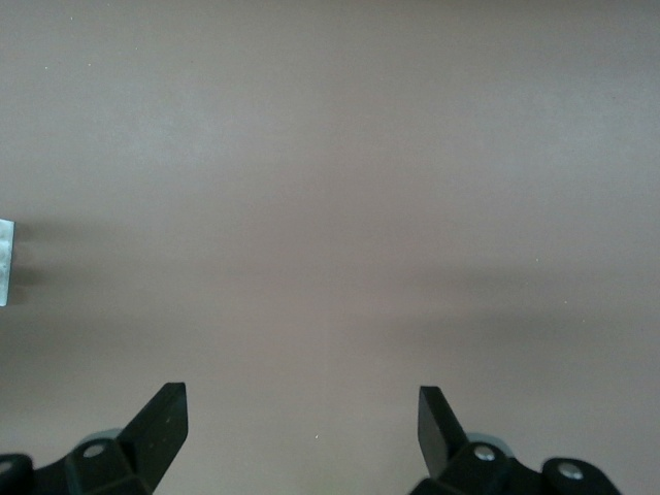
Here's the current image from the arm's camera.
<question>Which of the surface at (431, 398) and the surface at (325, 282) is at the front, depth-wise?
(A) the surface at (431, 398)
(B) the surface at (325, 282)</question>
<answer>(A)</answer>
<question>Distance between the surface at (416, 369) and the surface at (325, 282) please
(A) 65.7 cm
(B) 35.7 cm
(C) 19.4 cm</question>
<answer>(C)</answer>
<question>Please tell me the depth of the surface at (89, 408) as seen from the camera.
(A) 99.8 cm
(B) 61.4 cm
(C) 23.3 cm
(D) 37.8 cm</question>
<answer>(B)</answer>
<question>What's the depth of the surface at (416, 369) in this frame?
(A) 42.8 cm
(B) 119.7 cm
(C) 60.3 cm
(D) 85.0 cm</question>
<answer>(C)</answer>
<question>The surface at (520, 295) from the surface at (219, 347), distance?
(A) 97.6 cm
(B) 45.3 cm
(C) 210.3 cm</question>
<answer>(B)</answer>
